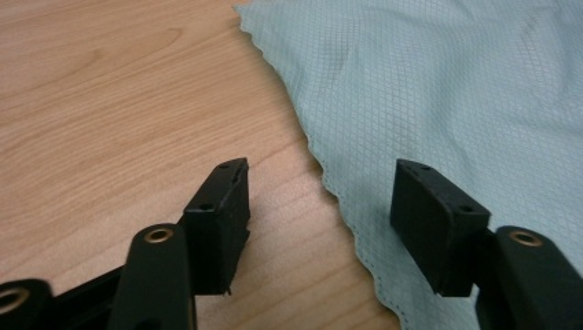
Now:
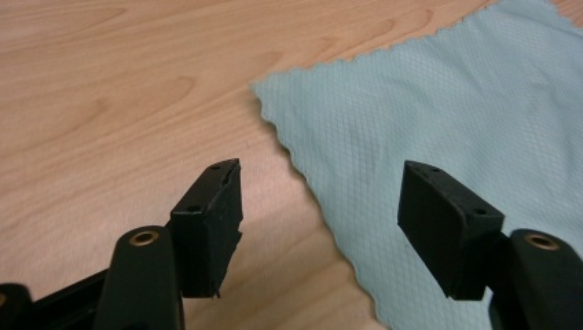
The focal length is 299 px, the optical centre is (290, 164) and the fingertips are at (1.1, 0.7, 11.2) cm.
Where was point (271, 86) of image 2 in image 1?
[253, 8]
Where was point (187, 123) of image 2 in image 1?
[173, 63]
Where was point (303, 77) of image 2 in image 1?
[285, 5]
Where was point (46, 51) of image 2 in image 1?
[54, 17]
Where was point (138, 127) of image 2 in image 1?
[128, 68]
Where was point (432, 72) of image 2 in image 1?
[419, 1]
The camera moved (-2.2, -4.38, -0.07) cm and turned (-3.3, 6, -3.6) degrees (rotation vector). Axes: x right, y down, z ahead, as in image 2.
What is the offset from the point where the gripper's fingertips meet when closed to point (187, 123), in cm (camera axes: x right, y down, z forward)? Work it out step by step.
Same point in image 1: (173, 63)
Lens distortion: small
Without the rotation = (173, 63) rotated by (3.3, -6, 3.6) degrees = (140, 29)
Parallax in y = 29 - 123 = -94 px
Pixels from centre = 29 - 164 = -135 px
Depth = (focal length * move down - pixels from centre * move ahead) / parallax = (299 * (-4.38) - (-135) * (-0.07)) / (-94) = (-1309.62 - 9.45) / (-94) = -1319.07 / (-94) = 14.0 cm
Right of the camera = (x - centre x) * depth / focal length = (187 - 290) * 14.0 / 299 = -4.8 cm
Down from the camera = (y - centre y) * depth / focal length = (123 - 164) * 14.0 / 299 = -1.9 cm
Offset = (right, down, depth) - fingertips = (-4.8, -1.9, 14.0) - (1.1, 0.7, 11.2) = (-5.9, -2.6, 2.8) cm
Would closing now pinch that exact spot? no
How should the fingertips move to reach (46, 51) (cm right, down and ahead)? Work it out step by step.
Same point in image 1: (54, 17)
Lens distortion: small
Without the rotation = (54, 17) rotated by (3.3, -6, 3.6) degrees = (1, -38)
Parallax in y = -38 - 51 = -89 px
Pixels from centre = -38 - 164 = -202 px
Depth = (focal length * move down - pixels from centre * move ahead) / parallax = (299 * (-4.38) - (-202) * (-0.07)) / (-89) = (-1309.62 - 14.14) / (-89) = -1323.76 / (-89) = 14.9 cm
Right of the camera ~ -12.3 cm
Down from the camera ~ -5.7 cm
Offset = (right, down, depth) - fingertips = (-12.3, -5.7, 14.9) - (1.1, 0.7, 11.2) = (-13.4, -6.4, 3.7) cm
Would closing now pinch that exact spot? no
